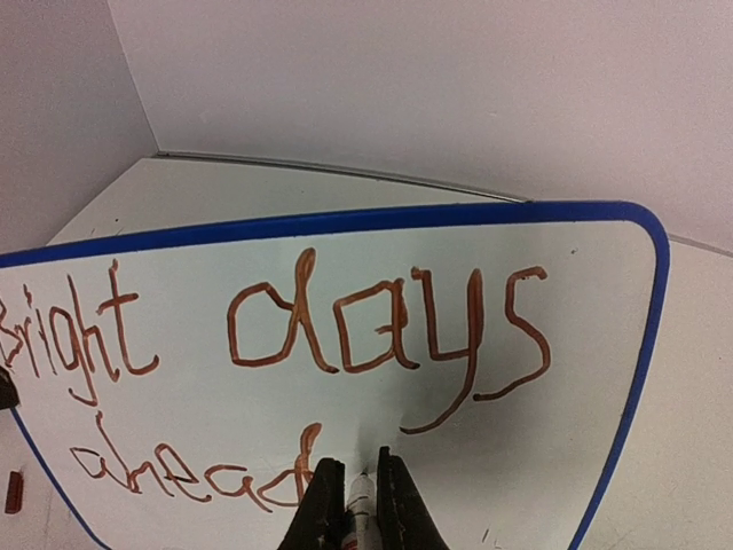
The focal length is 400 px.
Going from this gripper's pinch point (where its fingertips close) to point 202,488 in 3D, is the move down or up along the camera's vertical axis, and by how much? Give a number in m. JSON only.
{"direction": "down", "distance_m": 0.041}

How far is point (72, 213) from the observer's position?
1.766 feet

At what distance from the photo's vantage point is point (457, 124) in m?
0.43

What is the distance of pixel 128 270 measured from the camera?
0.11m

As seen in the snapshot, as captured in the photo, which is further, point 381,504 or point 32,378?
point 32,378

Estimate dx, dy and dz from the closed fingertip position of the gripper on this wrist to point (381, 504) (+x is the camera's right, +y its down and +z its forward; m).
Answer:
(0.003, -0.003, -0.019)

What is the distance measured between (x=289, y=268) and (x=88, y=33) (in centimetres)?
67.5

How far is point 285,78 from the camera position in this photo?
0.48 metres

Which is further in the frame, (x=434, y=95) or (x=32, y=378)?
(x=434, y=95)

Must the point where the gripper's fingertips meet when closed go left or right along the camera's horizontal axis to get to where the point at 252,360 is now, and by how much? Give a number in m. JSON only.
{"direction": "left", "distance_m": 0.036}

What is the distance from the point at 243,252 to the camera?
4.28 inches

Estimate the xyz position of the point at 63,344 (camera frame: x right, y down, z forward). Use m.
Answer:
(-0.121, 0.027, 0.129)

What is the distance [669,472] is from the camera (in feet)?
0.68

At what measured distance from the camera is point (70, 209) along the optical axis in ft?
1.75

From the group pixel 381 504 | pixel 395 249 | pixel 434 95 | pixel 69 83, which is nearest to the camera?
pixel 381 504

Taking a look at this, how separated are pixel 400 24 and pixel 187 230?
38.4 centimetres

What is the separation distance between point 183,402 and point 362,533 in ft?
0.29

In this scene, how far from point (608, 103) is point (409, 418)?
40.3cm

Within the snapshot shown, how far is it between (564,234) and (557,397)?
0.06 metres

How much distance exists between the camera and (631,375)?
0.372ft

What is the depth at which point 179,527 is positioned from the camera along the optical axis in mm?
160

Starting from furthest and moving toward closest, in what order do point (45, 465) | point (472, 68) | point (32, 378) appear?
point (472, 68)
point (45, 465)
point (32, 378)

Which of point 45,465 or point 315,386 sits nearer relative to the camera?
point 315,386

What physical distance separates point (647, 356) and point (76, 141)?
2.413 ft

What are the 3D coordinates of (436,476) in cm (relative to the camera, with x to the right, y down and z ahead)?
(2.9, 7.3, 13.2)

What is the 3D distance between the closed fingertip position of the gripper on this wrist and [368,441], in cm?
3.5

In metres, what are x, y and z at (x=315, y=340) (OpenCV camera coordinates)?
(-0.013, 0.019, 0.116)
